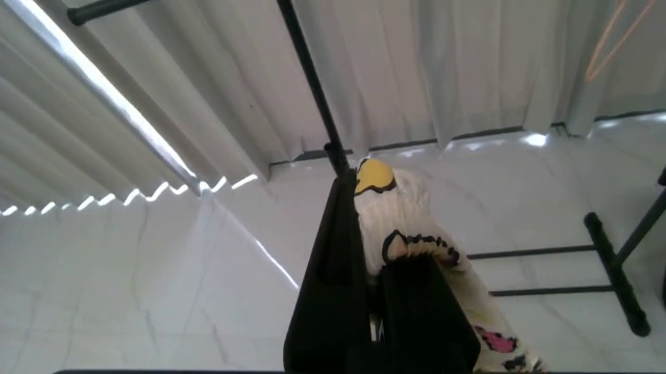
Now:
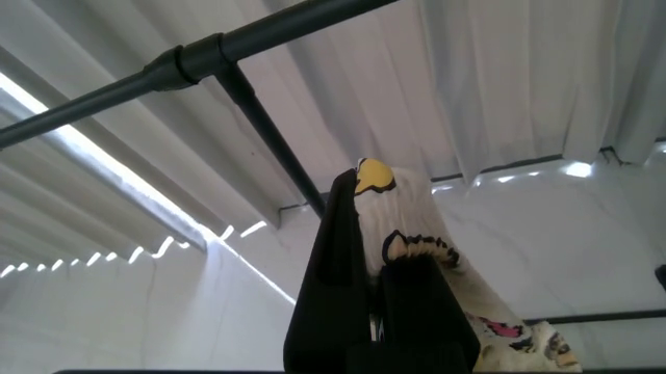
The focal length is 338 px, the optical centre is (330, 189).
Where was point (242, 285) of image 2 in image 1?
[232, 228]
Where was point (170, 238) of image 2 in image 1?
[165, 183]
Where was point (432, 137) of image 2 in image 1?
[413, 103]
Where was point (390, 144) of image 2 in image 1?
[376, 108]
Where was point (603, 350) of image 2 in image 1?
[536, 277]
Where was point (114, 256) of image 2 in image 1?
[110, 199]
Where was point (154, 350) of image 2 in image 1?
[145, 282]
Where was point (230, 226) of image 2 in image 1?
[223, 177]
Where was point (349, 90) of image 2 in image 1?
[344, 51]
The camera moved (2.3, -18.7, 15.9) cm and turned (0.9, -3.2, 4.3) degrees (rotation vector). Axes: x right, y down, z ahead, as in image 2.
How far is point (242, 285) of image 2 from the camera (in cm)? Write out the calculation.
Match in image 1: (232, 228)
Lens distortion: small
Corrected for the turn = (232, 228) rotated by (-0.9, 3.2, -4.3) degrees = (255, 239)
Shift in y = 239 − 285 = -46 px
Pixels from centre = 239 − 189 = 50 px
Depth = (focal length × move down − pixels from centre × move ahead) / shift = (338 × (-18.7) − 50 × 15.9) / (-46) = (-6320.6 − 795) / (-46) = -7115.6 / (-46) = 154.7 cm
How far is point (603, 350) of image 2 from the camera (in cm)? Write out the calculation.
Match in image 1: (536, 277)
Lens distortion: small
Corrected for the turn = (536, 277) rotated by (-0.9, 3.2, -4.3) degrees = (570, 269)
Shift in y = 269 − 350 = -81 px
Pixels from centre = 269 − 189 = 80 px
Depth = (focal length × move down − pixels from centre × move ahead) / shift = (338 × (-18.7) − 80 × 15.9) / (-81) = (-6320.6 − 1272) / (-81) = -7592.6 / (-81) = 93.7 cm
